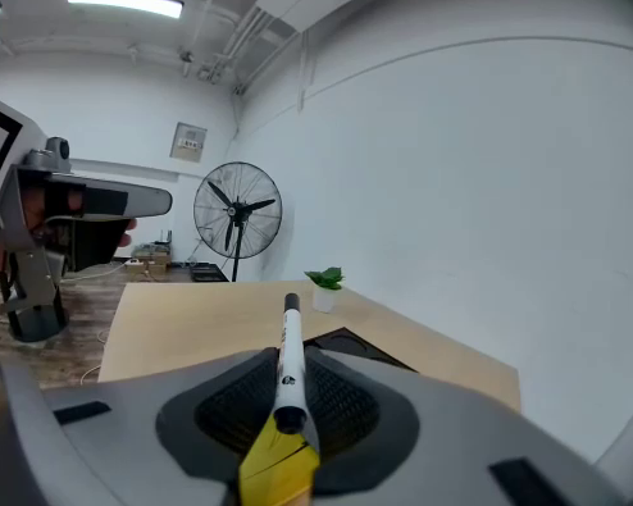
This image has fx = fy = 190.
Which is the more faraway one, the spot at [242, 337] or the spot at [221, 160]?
The spot at [221, 160].

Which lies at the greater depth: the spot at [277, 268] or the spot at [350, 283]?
The spot at [277, 268].

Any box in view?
Yes.

